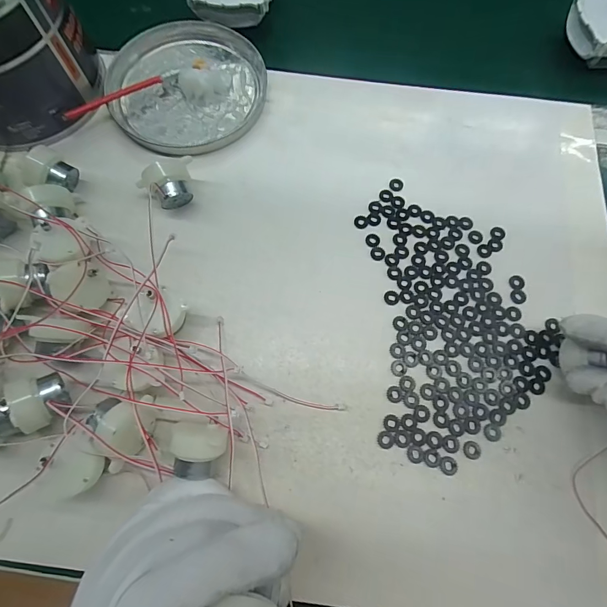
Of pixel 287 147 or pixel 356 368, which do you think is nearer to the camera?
pixel 356 368

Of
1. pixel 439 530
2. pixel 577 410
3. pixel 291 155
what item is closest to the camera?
pixel 439 530

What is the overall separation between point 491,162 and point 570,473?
22.8cm

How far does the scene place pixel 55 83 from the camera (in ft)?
0.907

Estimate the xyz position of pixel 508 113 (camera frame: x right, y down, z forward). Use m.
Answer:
(0.170, -0.157, 0.304)

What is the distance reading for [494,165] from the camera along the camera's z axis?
293mm

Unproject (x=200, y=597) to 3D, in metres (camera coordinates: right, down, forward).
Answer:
(-0.038, 0.108, 0.135)

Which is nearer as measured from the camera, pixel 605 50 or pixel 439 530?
pixel 439 530

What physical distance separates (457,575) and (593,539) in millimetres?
85

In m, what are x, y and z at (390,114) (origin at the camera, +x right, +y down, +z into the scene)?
(0.073, -0.158, 0.307)

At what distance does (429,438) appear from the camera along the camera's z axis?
9.06 inches

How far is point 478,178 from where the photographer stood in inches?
11.39

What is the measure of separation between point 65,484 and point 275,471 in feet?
0.392

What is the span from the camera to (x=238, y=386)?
0.235m

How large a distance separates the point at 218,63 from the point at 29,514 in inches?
14.30

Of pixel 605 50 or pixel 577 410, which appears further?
pixel 605 50

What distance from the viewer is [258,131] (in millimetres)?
301

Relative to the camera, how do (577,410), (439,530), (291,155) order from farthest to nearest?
(291,155) → (577,410) → (439,530)

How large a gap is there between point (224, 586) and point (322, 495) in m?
0.092

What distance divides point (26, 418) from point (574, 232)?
0.387 meters

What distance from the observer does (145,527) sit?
0.173 metres

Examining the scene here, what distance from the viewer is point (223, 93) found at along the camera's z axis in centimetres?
31.3

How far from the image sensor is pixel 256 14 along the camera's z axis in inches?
12.55
